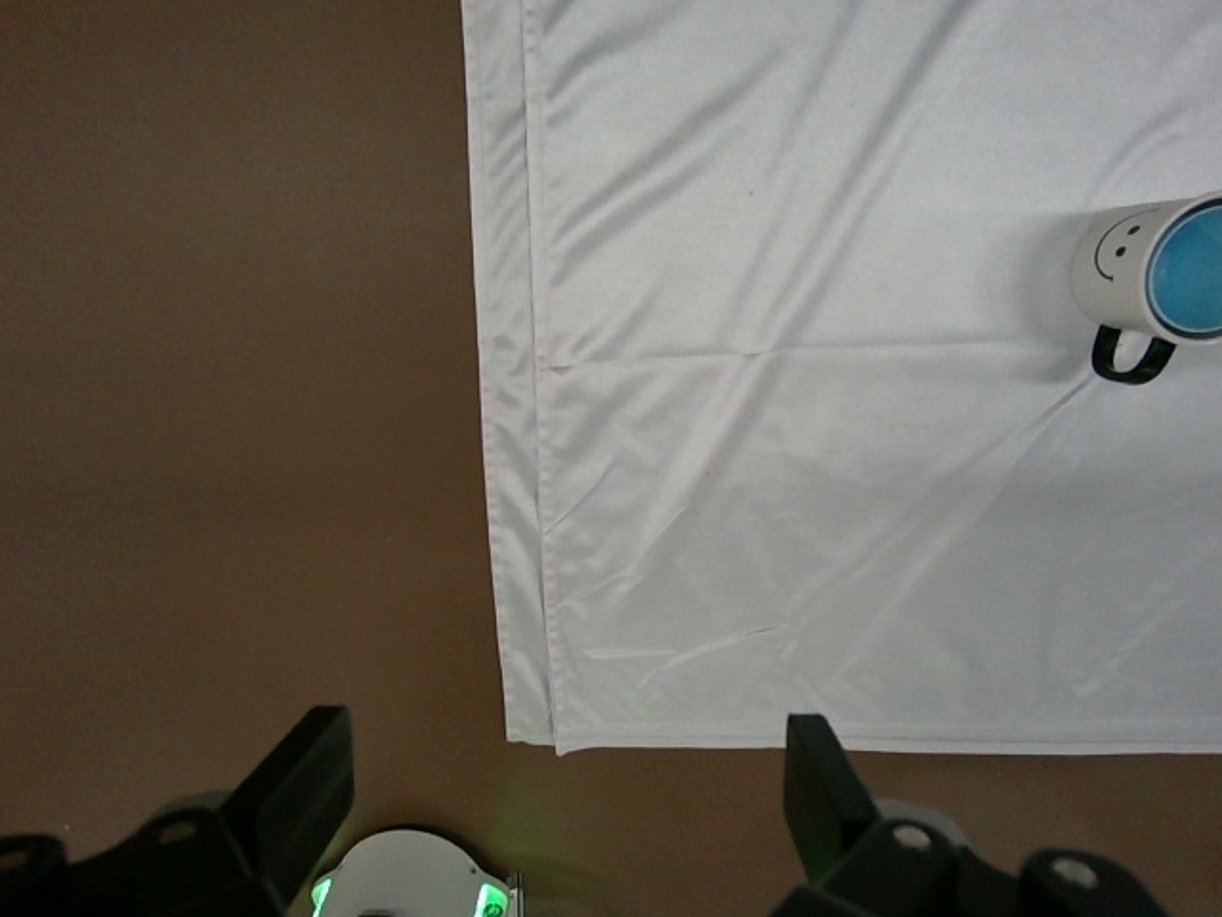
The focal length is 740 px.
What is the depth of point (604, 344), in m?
0.562
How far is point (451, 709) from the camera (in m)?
0.652
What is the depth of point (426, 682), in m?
0.645
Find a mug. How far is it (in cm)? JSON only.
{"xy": [1148, 258], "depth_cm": 45.7}
